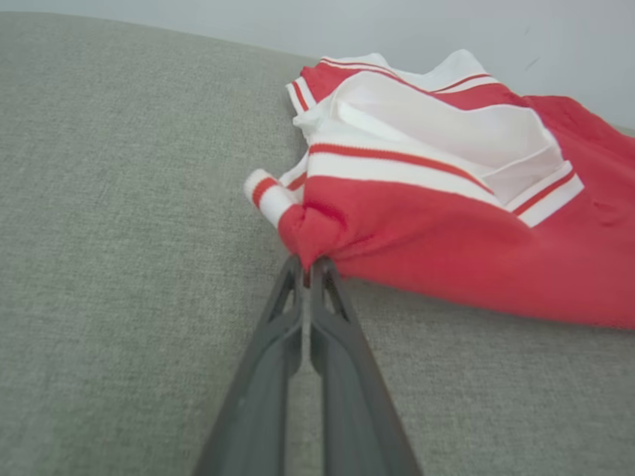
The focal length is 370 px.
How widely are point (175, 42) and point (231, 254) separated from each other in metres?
0.210

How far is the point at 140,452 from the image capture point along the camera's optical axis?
0.306ft

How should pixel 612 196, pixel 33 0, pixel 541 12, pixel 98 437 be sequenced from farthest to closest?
1. pixel 541 12
2. pixel 33 0
3. pixel 612 196
4. pixel 98 437

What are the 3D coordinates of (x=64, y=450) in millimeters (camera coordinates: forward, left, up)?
(89, 68, -57)

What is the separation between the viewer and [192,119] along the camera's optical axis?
0.192 meters

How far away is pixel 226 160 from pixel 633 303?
189 mm

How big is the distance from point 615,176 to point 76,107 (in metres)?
0.315

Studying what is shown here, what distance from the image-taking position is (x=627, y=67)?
19.39 inches

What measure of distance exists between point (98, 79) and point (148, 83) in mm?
27

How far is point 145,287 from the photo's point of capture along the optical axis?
0.123m

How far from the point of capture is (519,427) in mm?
118

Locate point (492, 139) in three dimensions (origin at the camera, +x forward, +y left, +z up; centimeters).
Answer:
(16.8, -7.9, 4.5)

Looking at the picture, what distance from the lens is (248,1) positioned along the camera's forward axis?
0.409m

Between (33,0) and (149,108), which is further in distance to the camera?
(33,0)

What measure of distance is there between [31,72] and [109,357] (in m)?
0.190

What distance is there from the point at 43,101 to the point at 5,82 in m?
0.034

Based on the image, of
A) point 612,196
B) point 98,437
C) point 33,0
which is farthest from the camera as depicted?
point 33,0

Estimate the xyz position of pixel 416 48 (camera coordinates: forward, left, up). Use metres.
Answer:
(0.460, -0.123, 0.236)

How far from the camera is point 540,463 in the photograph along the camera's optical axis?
0.112 meters

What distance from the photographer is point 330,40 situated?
445mm

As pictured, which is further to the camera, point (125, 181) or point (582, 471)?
point (125, 181)

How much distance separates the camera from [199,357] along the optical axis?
0.368ft

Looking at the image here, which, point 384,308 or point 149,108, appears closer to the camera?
point 384,308
